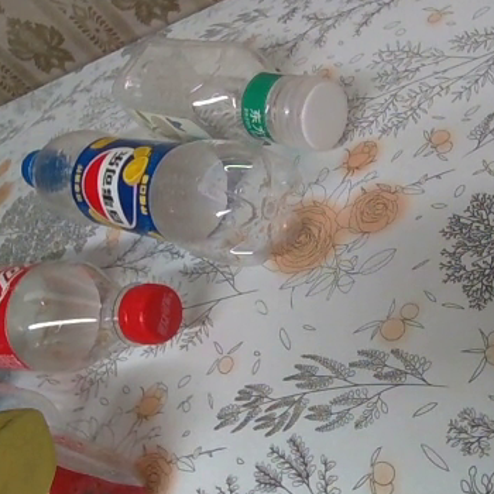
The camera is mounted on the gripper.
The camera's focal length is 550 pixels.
**I need to center on the green cap at (232, 95). Shift left or right? Answer in a sentence.**
The answer is left.

**How far must the jaws travel forward to reach the level of the green cap at (232, 95)? Tell me briefly.**
Something like 24.5 centimeters.

